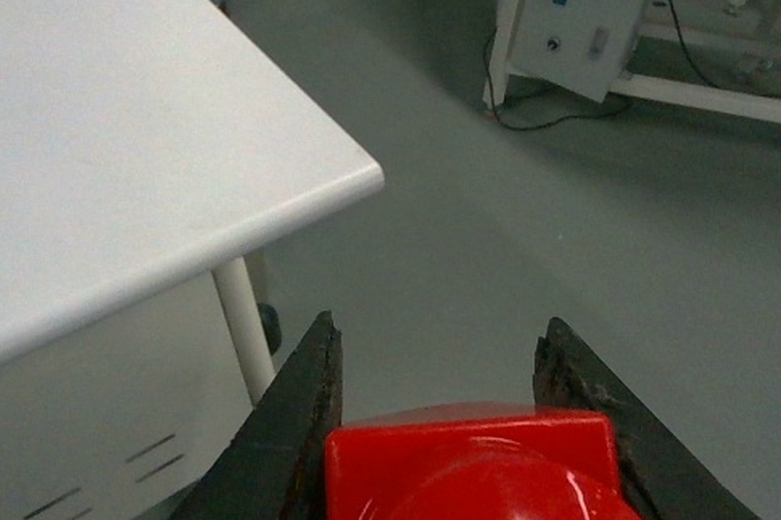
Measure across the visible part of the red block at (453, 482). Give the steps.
True span ≈ 3.1 cm
Edge pixels: (326, 482), (620, 482)
Apparent span = 620 - 326 = 294 px
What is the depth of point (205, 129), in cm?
46.6
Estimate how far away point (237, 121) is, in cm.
47.4
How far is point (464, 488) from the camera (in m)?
0.06
